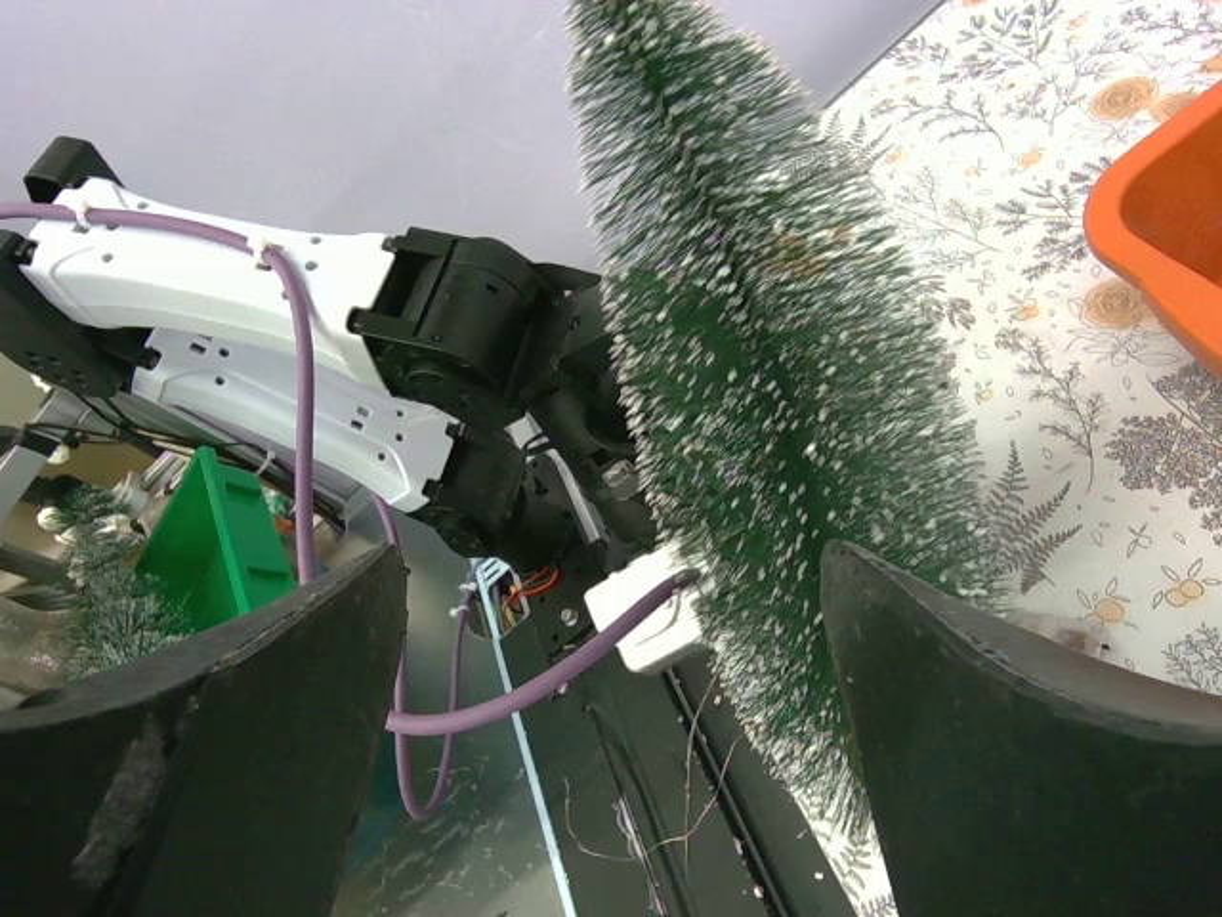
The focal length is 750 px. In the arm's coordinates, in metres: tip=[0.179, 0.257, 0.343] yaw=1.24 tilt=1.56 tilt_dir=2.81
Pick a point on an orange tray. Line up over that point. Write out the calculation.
Orange tray: pixel (1156, 205)
Spot straight below the gripper: (1004, 857)
Gap right in the image ≈ 0.183 m
Gap up in the image ≈ 0.264 m
Image right, in the arm's axes = (cos(yaw), sin(yaw)) = (cos(1.24), sin(1.24)) = (0.325, 0.946)
Image up, in the arm's axes = (-sin(yaw), cos(yaw)) = (-0.946, 0.325)
Move = gap right × image right + gap up × image up = 0.183 × (0.325, 0.946) + 0.264 × (-0.946, 0.325) = (-0.190, 0.259) m
Goal = tip + move = (0.179, 0.257) + (-0.190, 0.259) = (-0.011, 0.516) m
Distance to move = √((-0.190)² + 0.259²) = 0.321 m
Lined up before moving (within 0.02 m)? 0.321 ≥ 0.02, so no
